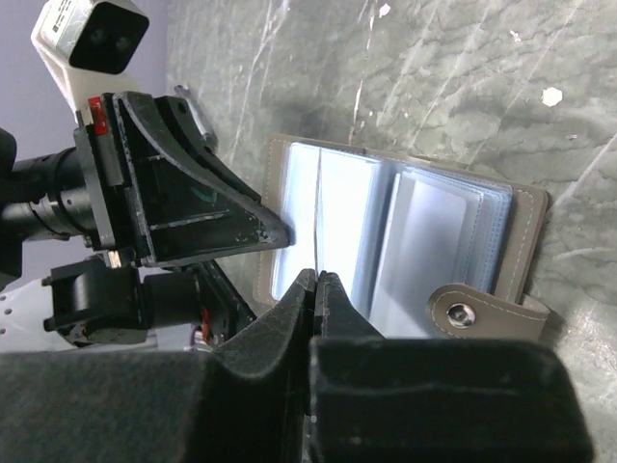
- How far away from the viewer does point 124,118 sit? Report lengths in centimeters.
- 24.0 cm
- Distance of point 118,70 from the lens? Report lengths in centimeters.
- 26.6 cm
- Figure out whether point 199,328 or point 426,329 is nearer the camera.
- point 426,329
